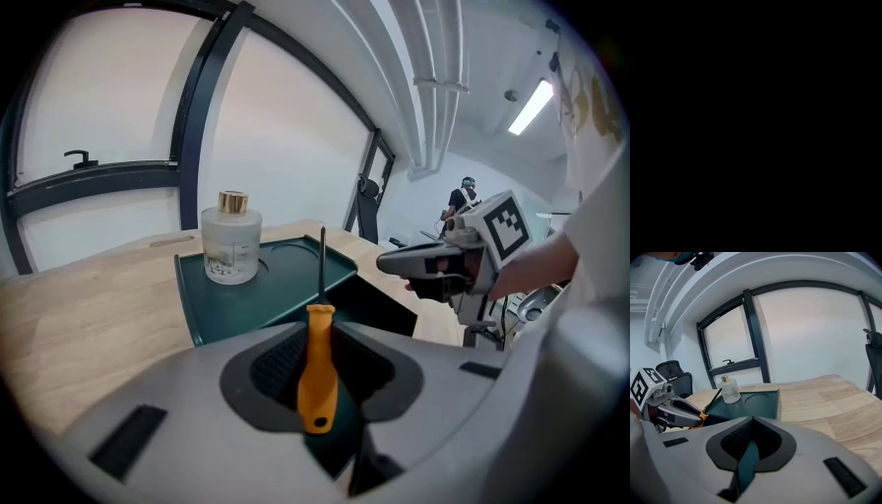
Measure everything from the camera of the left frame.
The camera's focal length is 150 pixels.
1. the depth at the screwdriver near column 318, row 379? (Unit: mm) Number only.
95
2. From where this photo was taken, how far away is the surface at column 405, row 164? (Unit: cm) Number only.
200.2
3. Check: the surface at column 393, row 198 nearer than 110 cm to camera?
no
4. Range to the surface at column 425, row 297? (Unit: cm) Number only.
18.0
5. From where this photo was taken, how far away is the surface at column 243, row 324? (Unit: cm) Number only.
11.4
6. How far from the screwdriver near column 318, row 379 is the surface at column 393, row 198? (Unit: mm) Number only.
2752
